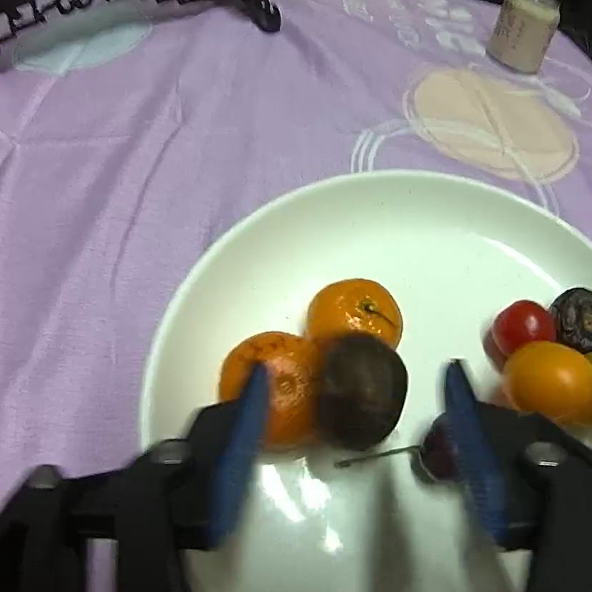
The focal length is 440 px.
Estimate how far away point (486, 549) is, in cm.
15.1
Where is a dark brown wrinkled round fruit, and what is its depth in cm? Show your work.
Location: (360, 392)
Edge pixels: (311, 391), (407, 391)
Span in the image = 407 - 311 = 96 px
Physical span ≈ 3.0 cm
Depth = focal length * physical span / span in the image = 440 * 3.0 / 96 = 13.8 cm
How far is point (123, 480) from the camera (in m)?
0.065
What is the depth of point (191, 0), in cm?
39.1
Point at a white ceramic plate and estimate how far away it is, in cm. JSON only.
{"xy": [412, 210], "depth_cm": 23.8}
